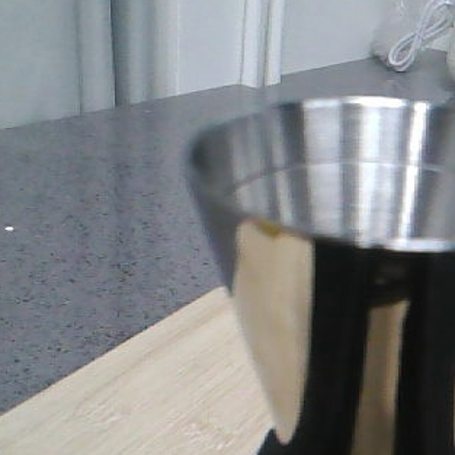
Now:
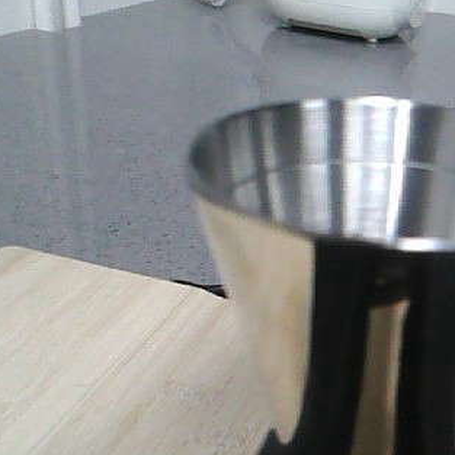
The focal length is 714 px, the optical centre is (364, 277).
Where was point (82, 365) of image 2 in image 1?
hidden
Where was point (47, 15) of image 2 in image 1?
[252, 71]
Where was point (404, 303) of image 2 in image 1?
moved
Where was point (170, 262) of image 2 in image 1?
hidden
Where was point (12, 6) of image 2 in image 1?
[225, 63]
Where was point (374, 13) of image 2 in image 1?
out of view
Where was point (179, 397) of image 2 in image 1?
hidden
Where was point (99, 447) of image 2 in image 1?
out of view
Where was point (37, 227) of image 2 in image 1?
hidden
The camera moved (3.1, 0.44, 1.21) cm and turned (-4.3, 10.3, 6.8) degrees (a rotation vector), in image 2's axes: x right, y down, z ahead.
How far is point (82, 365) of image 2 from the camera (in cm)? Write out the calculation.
In image 1: hidden, so can't triangulate
Depth ≈ 27.3 cm
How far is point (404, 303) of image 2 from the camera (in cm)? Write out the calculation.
In image 1: it moved, so can't triangulate
Depth ≈ 6.6 cm
